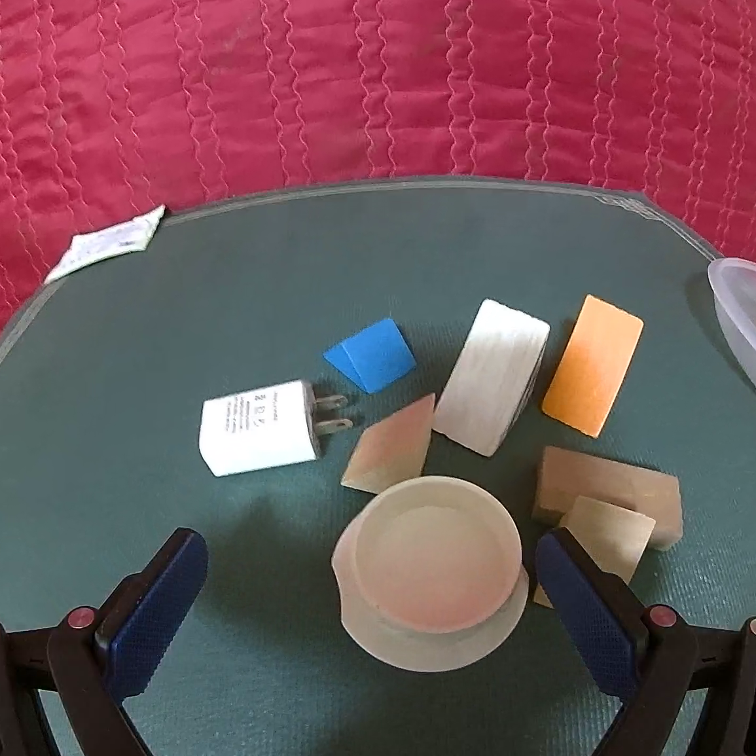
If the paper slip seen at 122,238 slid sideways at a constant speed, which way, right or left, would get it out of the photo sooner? Left
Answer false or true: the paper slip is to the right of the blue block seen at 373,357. False
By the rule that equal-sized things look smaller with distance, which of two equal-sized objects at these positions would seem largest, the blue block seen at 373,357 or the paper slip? The blue block
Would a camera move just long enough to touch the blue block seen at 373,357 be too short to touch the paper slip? Yes
